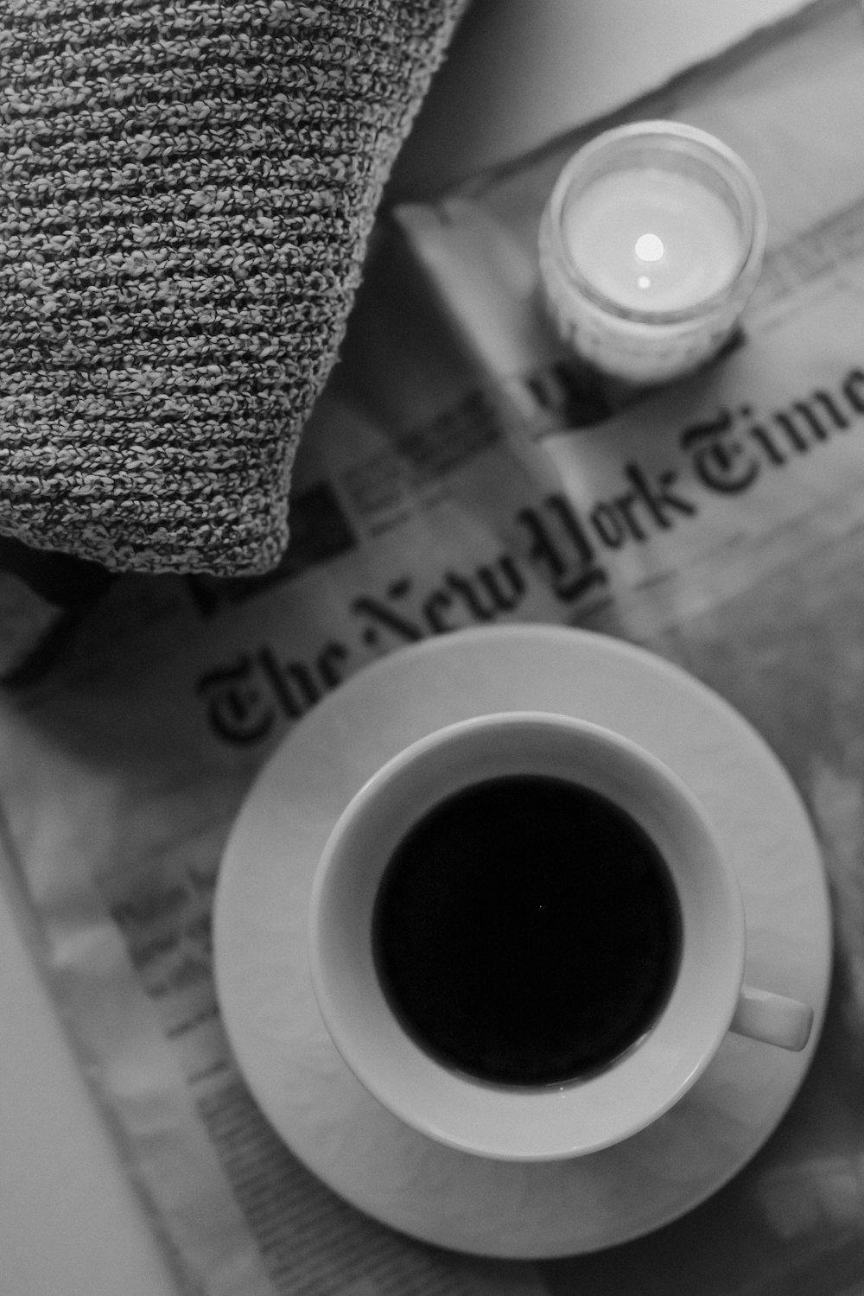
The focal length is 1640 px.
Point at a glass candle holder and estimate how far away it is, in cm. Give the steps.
Position in the image: (651, 250)
Edges: (623, 378), (677, 123)
Size in pixels = √((677 − 623)² + (378 − 123)²) = 261 px
Physical size ≈ 6.8 cm
Distance from the camera = focal length × physical size / size in pixels = 1640 × 6.8 / 261 = 42.7 cm
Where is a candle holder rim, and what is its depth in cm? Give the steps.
Position in the image: (659, 134)
Edges: (553, 188), (763, 248)
Size in pixels = √((763 − 553)² + (248 − 188)²) = 218 px
Physical size ≈ 5.6 cm
Distance from the camera = focal length × physical size / size in pixels = 1640 × 5.6 / 218 = 42.1 cm
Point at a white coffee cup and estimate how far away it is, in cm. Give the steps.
Position in the image: (663, 1036)
Edges: (333, 829), (768, 1063)
Size in pixels = √((768 − 333)² + (1063 − 829)²) = 494 px
Physical size ≈ 11.1 cm
Distance from the camera = focal length × physical size / size in pixels = 1640 × 11.1 / 494 = 36.9 cm
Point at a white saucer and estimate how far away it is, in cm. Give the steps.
Position in the image: (302, 1036)
Edges: (467, 1248), (561, 632)
Size in pixels = √((561 − 467)² + (1248 − 632)²) = 623 px
Physical size ≈ 15.2 cm
Distance from the camera = focal length × physical size / size in pixels = 1640 × 15.2 / 623 = 40.0 cm
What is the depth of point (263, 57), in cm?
35.0
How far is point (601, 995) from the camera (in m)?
0.395
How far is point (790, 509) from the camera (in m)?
0.440
